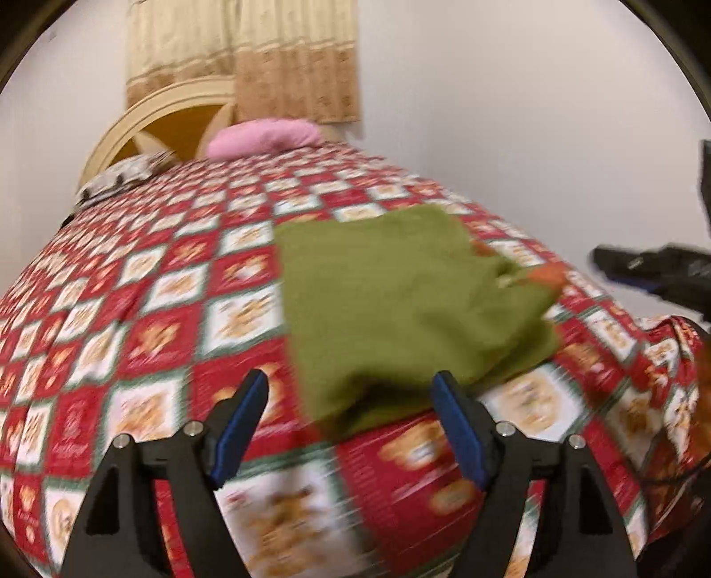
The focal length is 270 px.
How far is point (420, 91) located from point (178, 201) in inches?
70.26

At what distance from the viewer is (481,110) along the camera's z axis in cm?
109.2

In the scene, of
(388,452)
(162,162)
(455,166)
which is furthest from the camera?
(455,166)

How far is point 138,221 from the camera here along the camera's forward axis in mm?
528

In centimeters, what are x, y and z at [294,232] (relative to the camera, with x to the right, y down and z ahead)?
(-5.9, -8.2, 29.6)

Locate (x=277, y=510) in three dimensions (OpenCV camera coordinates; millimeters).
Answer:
(-38, 113, 115)

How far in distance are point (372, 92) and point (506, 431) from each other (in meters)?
2.01

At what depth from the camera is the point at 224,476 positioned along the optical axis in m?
0.06

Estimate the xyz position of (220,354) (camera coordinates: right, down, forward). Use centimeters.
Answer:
(-10.6, 4.1, 20.9)

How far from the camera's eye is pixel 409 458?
5.52 inches

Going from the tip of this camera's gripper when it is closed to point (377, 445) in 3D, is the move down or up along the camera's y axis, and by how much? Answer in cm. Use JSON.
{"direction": "down", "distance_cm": 5.0}

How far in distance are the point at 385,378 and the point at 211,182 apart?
2.811 ft

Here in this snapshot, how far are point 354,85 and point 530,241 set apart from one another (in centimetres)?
159.6

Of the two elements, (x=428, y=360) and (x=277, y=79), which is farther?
(x=277, y=79)

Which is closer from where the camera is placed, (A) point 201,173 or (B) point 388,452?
(B) point 388,452

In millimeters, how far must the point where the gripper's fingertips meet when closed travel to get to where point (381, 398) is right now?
35

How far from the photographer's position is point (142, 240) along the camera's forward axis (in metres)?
0.42

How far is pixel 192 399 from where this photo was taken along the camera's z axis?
17.2cm

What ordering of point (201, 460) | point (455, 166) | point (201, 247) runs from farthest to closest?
point (455, 166)
point (201, 247)
point (201, 460)

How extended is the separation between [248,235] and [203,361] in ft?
0.83

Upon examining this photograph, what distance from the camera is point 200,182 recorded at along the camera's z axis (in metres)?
0.75

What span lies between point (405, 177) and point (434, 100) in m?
1.28

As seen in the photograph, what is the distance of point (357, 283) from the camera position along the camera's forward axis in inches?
7.39

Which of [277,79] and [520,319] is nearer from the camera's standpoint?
[520,319]

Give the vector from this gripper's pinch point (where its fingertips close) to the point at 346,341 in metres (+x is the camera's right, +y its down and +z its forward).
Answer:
(0.000, -0.015, 0.015)

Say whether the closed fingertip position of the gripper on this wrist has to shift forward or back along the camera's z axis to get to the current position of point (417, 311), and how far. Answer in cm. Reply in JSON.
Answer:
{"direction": "forward", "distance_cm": 2.8}

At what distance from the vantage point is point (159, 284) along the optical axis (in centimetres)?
30.0
